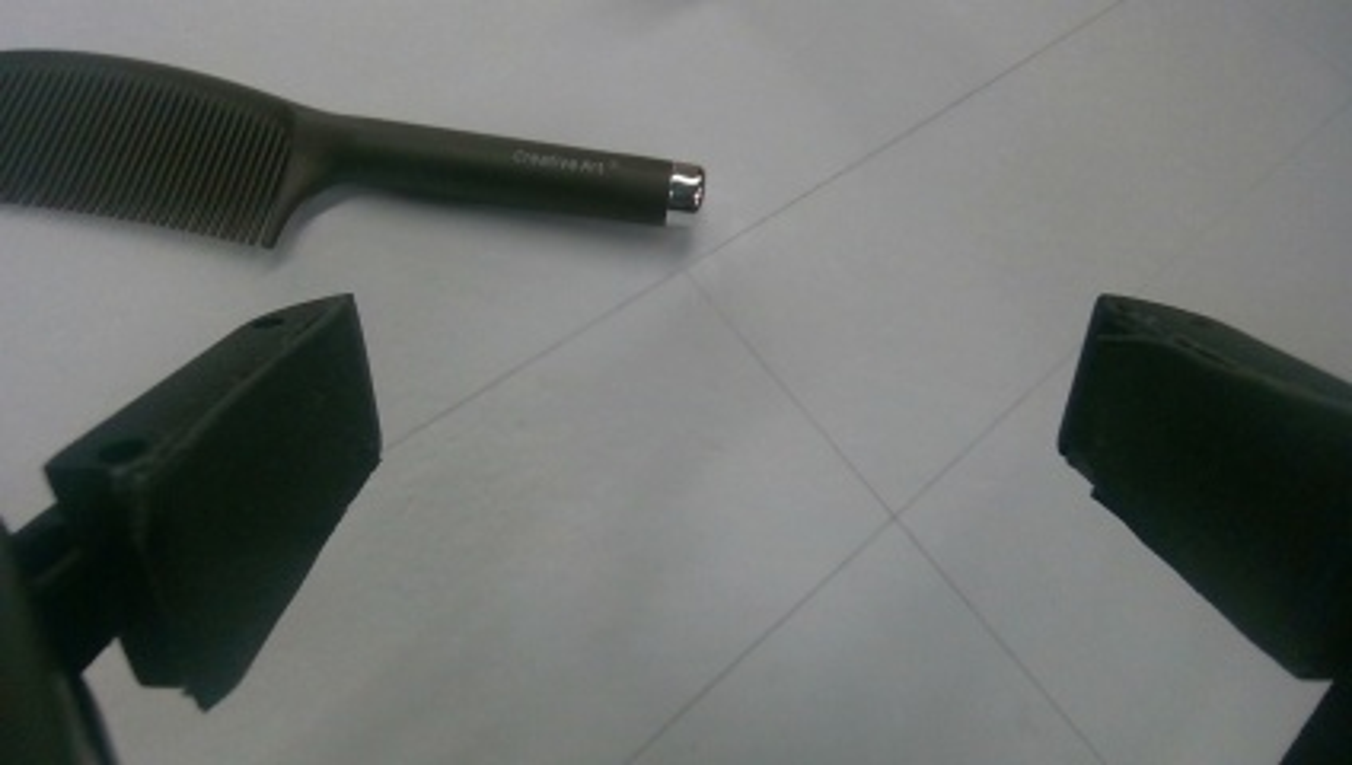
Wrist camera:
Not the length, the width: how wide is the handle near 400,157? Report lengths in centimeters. 1.7 cm.
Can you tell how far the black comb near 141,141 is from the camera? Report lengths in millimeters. 187 mm.
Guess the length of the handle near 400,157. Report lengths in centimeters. 10.2 cm.
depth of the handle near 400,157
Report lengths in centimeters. 19.1 cm.
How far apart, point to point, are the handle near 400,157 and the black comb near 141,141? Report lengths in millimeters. 69 mm.
